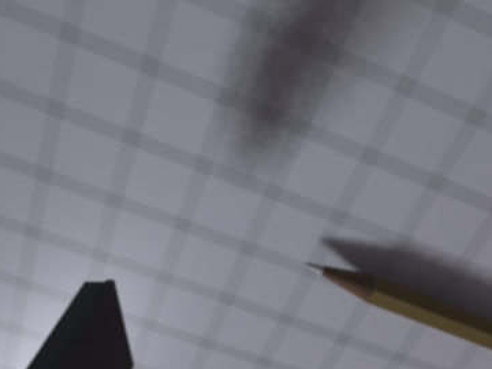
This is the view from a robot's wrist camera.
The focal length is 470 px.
- How far vertically does the surface at 375,29 sit from the gripper's forward line, in the gripper's own frame? No need to be exact.
- 5 cm up
- What distance along the pointing axis separates the jaws from the pencil? No need to be exact.
- 2 cm
- Should you shift left or right to be lined up with the pencil?
- right
- Estimate how much forward motion is left before the fingertips come level with the surface at 375,29. No need to be exact.
- 3 cm
